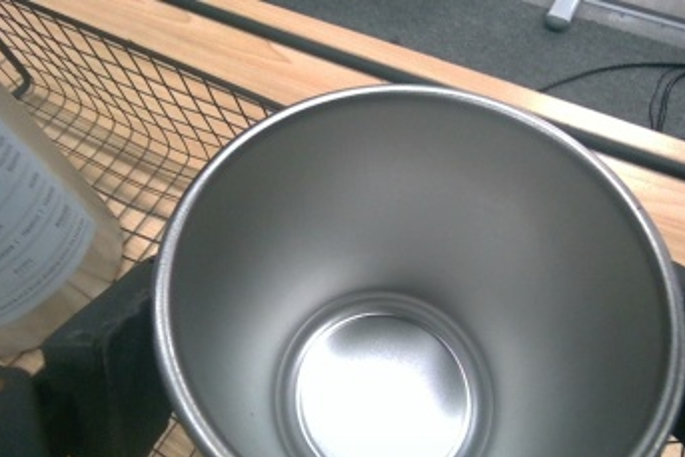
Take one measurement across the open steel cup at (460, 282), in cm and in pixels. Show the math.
Real size: about 7.8 cm
Edge pixels: (154, 282), (672, 282)
Size in pixels = 672 - 154 = 518 px
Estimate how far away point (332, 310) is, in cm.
11.4
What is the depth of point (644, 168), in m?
0.240
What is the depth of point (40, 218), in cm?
15.4
